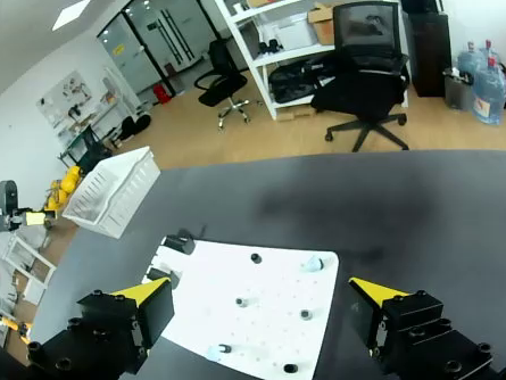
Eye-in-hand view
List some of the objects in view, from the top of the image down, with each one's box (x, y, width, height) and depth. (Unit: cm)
1. black office chair: [312, 1, 97, 151]; 123.4 cm
2. cardboard box: [308, 2, 26, 44]; 118.9 cm
3. white plastic bin: [273, 13, 43, 37]; 139.4 cm
4. black cabinet: [403, 13, 48, 84]; 122.0 cm
5. black office chair: [194, 40, 56, 91]; 216.7 cm
6. white metal shelf: [254, 43, 80, 24]; 141.5 cm
7. black office chair: [77, 126, 36, 49]; 236.4 cm
8. white plastic basket: [63, 147, 97, 92]; 70.0 cm

